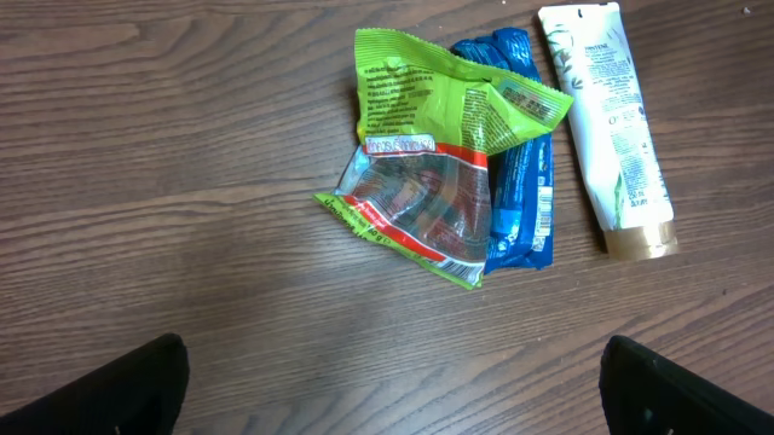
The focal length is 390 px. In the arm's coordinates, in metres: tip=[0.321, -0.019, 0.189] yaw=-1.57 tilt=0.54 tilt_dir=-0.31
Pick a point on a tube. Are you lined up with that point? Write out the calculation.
Tube: at (582, 25)
Where the gripper would land: (339, 277)
Gap right in the image ≈ 0.191 m
Gap up in the image ≈ 0.204 m
Image right, in the arm's axes = (cos(yaw), sin(yaw)) = (cos(-1.57), sin(-1.57)) = (0.001, -1.000)
Image up, in the arm's axes = (-sin(yaw), cos(yaw)) = (1.000, 0.001)
Move = gap right * image right + gap up * image up = 0.191 * (0.001, -1.000) + 0.204 * (1.000, 0.001) = (0.204, -0.191) m
New position = tip + move = (0.321, -0.019) + (0.204, -0.191) = (0.525, -0.210) m
Distance to move = sqrt(0.204^2 + (-0.191)^2) = 0.279 m
Lined up (within 0.02 m)? 0.279 >= 0.02, so no
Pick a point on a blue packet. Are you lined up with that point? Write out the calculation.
Blue packet: at (523, 204)
Where the gripper would land: (339, 277)
Gap right in the image ≈ 0.127 m
Gap up in the image ≈ 0.054 m
Image right, in the arm's axes = (cos(yaw), sin(yaw)) = (cos(-1.57), sin(-1.57)) = (0.001, -1.000)
Image up, in the arm's axes = (-sin(yaw), cos(yaw)) = (1.000, 0.001)
Move = gap right * image right + gap up * image up = 0.127 * (0.001, -1.000) + 0.054 * (1.000, 0.001) = (0.054, -0.127) m
New position = tip + move = (0.321, -0.019) + (0.054, -0.127) = (0.375, -0.146) m
Distance to move = sqrt(0.054^2 + (-0.127)^2) = 0.138 m
Lined up (within 0.02 m)? 0.138 >= 0.02, so no
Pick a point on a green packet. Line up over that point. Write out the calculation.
Green packet: at (452, 109)
Where the gripper would land: (339, 277)
Gap right in the image ≈ 0.065 m
Gap up in the image ≈ 0.111 m
Image right, in the arm's axes = (cos(yaw), sin(yaw)) = (cos(-1.57), sin(-1.57)) = (0.001, -1.000)
Image up, in the arm's axes = (-sin(yaw), cos(yaw)) = (1.000, 0.001)
Move = gap right * image right + gap up * image up = 0.065 * (0.001, -1.000) + 0.111 * (1.000, 0.001) = (0.111, -0.065) m
New position = tip + move = (0.321, -0.019) + (0.111, -0.065) = (0.432, -0.084) m
Distance to move = sqrt(0.111^2 + (-0.065)^2) = 0.129 m
Lined up already (within 0.02 m)? 0.129 >= 0.02, so no
